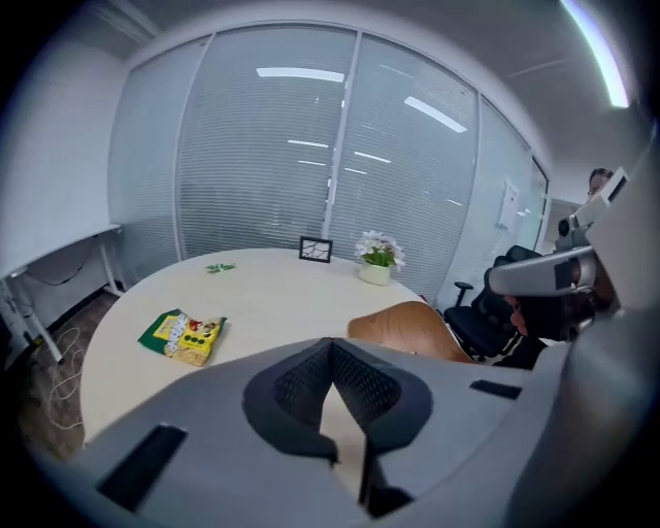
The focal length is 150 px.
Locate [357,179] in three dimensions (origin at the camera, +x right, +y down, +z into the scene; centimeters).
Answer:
(16.5, -50.2, 86.1)

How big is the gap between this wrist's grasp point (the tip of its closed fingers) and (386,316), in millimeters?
251

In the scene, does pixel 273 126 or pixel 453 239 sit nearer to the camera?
pixel 273 126

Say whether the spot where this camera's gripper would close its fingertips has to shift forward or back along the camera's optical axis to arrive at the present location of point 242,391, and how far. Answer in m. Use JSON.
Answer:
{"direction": "back", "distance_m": 0.067}

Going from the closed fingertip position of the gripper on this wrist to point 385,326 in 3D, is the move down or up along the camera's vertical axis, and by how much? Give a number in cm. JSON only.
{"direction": "down", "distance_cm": 8.4}

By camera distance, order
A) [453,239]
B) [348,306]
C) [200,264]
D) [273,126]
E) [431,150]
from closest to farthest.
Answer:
[348,306] → [200,264] → [273,126] → [431,150] → [453,239]

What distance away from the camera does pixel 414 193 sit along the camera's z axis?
0.904 m

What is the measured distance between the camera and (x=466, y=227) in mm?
1017

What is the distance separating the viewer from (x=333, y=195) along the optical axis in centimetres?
88.2

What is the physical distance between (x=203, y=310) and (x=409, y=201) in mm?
1161

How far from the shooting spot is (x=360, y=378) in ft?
0.229

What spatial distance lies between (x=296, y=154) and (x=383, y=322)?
951 mm

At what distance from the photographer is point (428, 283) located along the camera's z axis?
1168 mm

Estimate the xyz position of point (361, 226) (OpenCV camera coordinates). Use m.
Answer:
(0.202, -0.237, 0.965)

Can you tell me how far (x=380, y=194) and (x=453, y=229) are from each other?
0.681 m

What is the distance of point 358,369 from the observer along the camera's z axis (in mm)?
71

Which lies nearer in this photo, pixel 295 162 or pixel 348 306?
pixel 348 306

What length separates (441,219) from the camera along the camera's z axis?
0.980 meters

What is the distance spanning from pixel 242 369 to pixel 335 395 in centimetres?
21.9

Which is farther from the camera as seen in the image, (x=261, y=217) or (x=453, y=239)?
(x=453, y=239)

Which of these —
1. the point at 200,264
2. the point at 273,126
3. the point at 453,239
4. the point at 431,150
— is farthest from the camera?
the point at 453,239

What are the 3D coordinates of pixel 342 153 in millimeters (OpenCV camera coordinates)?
(77, -648, 799)

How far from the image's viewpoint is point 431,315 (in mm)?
303

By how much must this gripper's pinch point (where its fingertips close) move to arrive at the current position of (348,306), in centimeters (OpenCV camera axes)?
(4.5, 7.2, 32.8)

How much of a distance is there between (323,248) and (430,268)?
932 millimetres

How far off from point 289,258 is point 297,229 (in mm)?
288

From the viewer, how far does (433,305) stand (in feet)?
4.156
